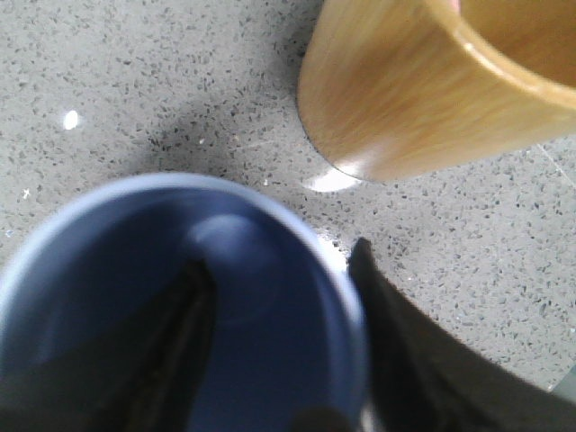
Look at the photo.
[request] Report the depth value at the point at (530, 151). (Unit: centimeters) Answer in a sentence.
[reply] From where the picture was taken, the point at (530, 151) is about 21.4 cm away.
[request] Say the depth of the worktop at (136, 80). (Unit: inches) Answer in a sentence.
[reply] Seen from the camera, the worktop at (136, 80) lies at a depth of 7.7 in.
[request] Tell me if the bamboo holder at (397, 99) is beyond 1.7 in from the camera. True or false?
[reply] True
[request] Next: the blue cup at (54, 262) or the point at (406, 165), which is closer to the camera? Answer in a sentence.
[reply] Looking at the blue cup at (54, 262) and the point at (406, 165), the camera sits closer to the blue cup at (54, 262).
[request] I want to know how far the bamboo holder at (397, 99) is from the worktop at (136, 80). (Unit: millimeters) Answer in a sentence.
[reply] The vector from the bamboo holder at (397, 99) to the worktop at (136, 80) has a length of 135 mm.
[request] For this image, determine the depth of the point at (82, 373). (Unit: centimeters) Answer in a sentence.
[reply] The estimated depth of the point at (82, 373) from the camera is 7.0 cm.
